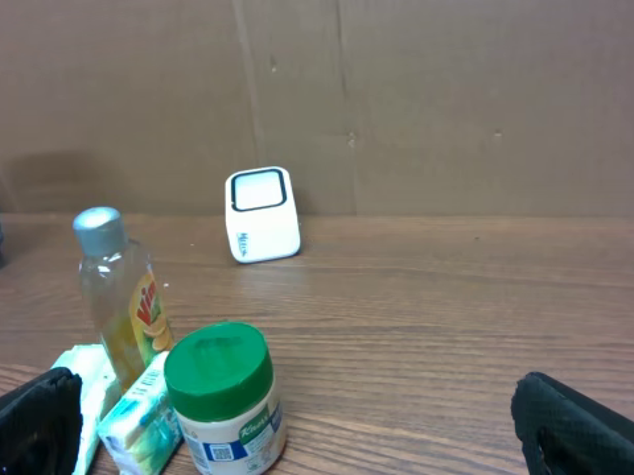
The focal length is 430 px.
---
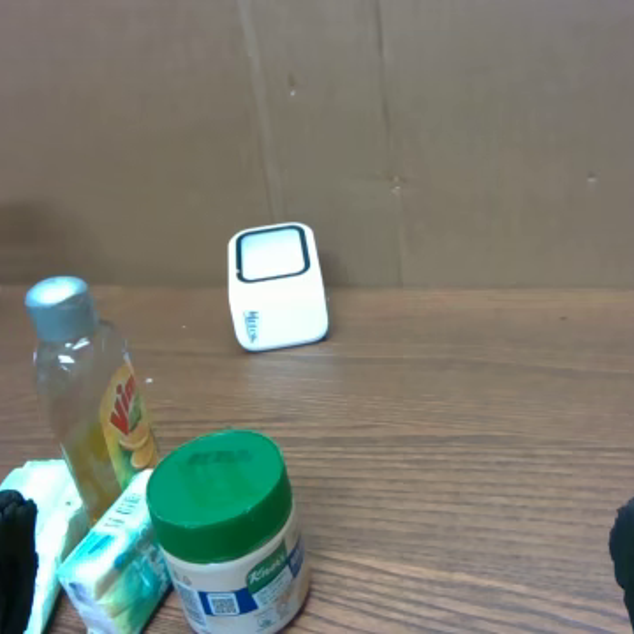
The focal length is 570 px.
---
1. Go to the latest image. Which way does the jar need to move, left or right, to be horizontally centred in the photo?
Right
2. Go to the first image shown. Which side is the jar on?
Left
